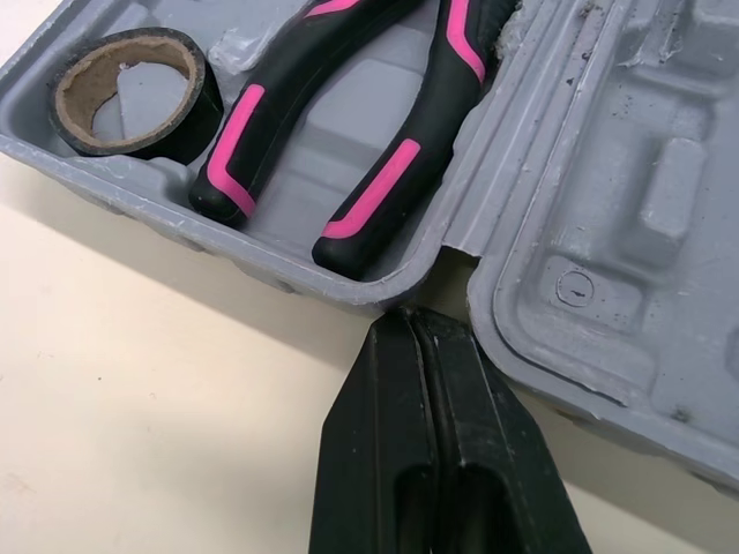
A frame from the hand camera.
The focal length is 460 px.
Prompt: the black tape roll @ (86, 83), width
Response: 1.7 inches.

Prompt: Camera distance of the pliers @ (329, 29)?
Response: 4.4 inches.

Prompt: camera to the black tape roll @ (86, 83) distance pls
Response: 4.7 inches.

